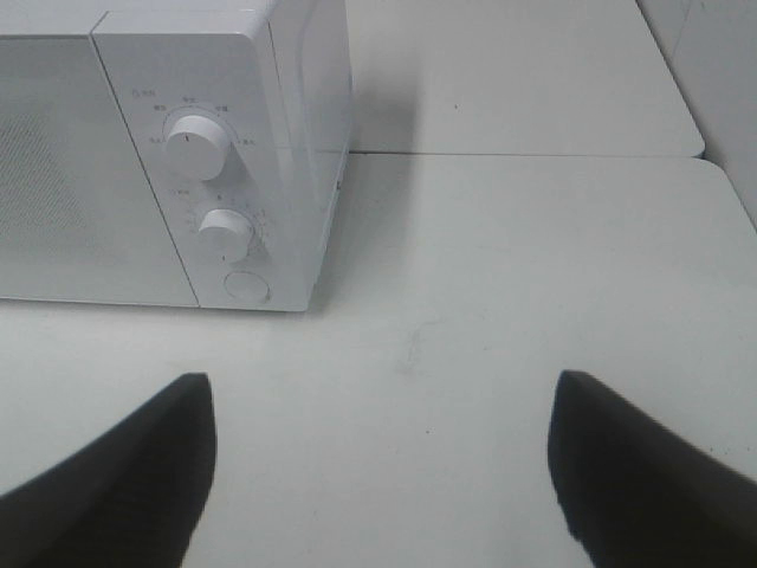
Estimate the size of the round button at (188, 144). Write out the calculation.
Real size ≈ 3.6 cm
Opposite edges: (167, 137), (226, 157)
Size in pixels = √((226 - 167)² + (157 - 137)²) = 62 px
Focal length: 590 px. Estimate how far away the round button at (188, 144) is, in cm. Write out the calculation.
Distance from the camera = focal length × real size / size in pixels = 590 × 3.6 / 62 = 34.3 cm
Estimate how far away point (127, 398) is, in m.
0.46
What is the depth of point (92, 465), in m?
0.08
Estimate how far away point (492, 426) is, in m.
0.43
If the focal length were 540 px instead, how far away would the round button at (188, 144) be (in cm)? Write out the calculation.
Distance from the camera = focal length × real size / size in pixels = 540 × 3.6 / 62 = 31.4 cm
